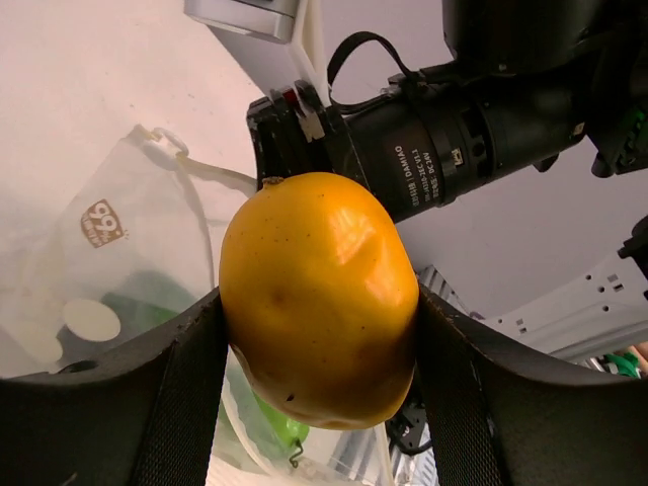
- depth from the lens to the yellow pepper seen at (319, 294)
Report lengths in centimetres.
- 10.9 cm
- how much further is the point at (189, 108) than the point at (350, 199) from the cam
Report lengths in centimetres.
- 45.4 cm
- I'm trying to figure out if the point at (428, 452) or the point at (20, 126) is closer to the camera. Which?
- The point at (20, 126)
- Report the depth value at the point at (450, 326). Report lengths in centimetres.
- 10.0 cm
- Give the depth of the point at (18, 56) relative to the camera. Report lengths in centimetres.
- 42.6 cm
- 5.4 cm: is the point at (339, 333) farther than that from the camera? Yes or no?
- Yes
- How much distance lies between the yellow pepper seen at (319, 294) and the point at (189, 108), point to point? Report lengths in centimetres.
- 54.0 cm
